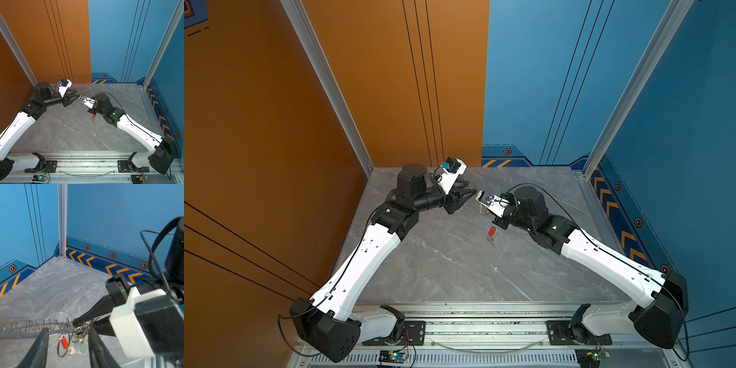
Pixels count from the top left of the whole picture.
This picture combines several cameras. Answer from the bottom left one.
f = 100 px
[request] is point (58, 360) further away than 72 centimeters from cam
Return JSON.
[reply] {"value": false}
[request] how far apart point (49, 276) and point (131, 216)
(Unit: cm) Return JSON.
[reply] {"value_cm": 57.9}
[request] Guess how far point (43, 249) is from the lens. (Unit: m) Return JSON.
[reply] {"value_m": 0.683}
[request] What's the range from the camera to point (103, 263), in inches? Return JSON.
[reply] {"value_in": 32.9}
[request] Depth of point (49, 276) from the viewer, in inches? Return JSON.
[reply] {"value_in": 25.6}
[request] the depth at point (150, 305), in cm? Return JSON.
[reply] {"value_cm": 8.7}
